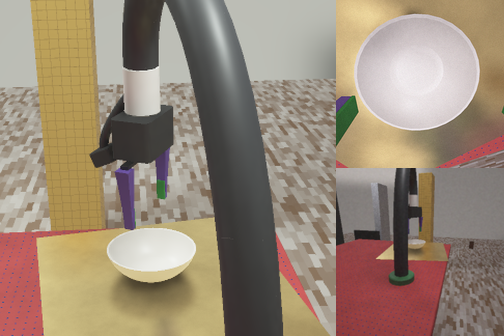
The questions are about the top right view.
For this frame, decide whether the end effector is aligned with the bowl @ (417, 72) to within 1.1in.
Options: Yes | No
Yes
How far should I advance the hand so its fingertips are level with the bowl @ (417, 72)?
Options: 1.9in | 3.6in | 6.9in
3.6in
